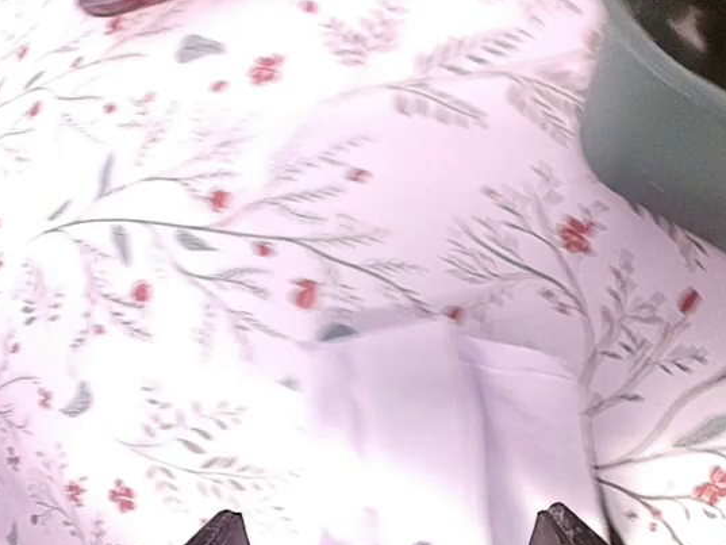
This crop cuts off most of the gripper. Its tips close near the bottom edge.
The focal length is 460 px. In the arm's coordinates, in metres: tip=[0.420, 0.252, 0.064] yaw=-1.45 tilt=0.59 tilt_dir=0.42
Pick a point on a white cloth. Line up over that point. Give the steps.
White cloth: pixel (446, 432)
Where the gripper would land: (412, 489)
Error right in the image: about 0.009 m
Error up in the image: about 0.017 m
Image right, in the arm's axes = (cos(yaw), sin(yaw)) = (cos(-1.45), sin(-1.45)) = (0.121, -0.993)
Image up, in the arm's axes = (-sin(yaw), cos(yaw)) = (0.993, 0.121)
Move = error right * image right + error up * image up = 0.009 * (0.121, -0.993) + 0.017 * (0.993, 0.121) = (0.018, -0.007) m
Target = tip + move = (0.420, 0.252) + (0.018, -0.007) = (0.438, 0.245) m
Distance to move = sqrt(0.018^2 + (-0.007)^2) = 0.019 m
Lined up already (within 0.02 m)? 0.019 < 0.02, so yes
